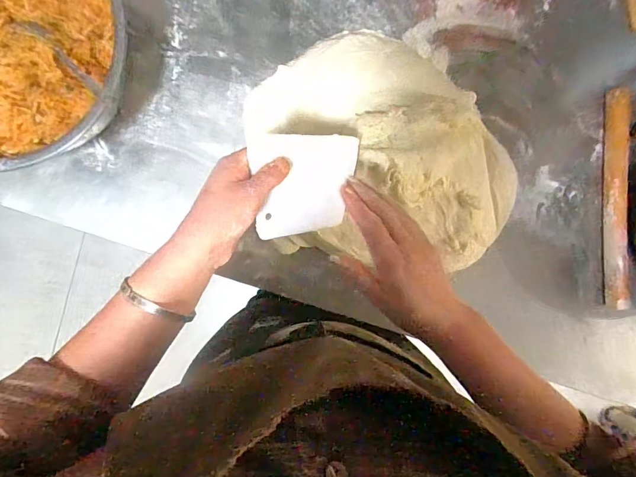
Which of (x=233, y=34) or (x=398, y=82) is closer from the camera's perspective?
(x=398, y=82)

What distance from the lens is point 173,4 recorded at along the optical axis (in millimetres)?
507

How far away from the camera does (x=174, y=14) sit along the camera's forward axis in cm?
50.8

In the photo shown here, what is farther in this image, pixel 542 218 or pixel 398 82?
pixel 542 218

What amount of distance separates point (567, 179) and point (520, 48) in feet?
0.622

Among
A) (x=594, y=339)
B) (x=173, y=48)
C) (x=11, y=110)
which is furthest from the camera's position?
(x=594, y=339)

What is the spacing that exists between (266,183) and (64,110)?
279 millimetres

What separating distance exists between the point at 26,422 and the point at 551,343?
2.036 ft

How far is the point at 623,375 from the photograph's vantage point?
0.601 m

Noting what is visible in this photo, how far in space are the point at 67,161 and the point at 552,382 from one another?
75.9 centimetres

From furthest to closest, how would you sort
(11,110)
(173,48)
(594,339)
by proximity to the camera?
1. (594,339)
2. (173,48)
3. (11,110)

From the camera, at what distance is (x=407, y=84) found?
1.490ft

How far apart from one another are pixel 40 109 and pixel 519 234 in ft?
2.031

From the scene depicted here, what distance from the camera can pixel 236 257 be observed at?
547 millimetres

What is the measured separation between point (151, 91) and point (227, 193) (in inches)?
11.96

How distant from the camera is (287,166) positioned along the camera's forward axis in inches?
13.38

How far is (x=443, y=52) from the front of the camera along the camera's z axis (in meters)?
0.526

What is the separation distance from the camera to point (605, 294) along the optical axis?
1.782 feet

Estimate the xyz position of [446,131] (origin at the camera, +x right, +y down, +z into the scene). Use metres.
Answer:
(0.152, -0.127, 0.459)

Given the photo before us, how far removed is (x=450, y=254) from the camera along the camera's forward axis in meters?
0.498

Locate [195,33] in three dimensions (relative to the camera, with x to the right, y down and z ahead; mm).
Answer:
(-161, -270, 511)

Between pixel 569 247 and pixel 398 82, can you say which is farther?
pixel 569 247

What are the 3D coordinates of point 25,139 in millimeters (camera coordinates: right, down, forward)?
(-325, -110, 430)
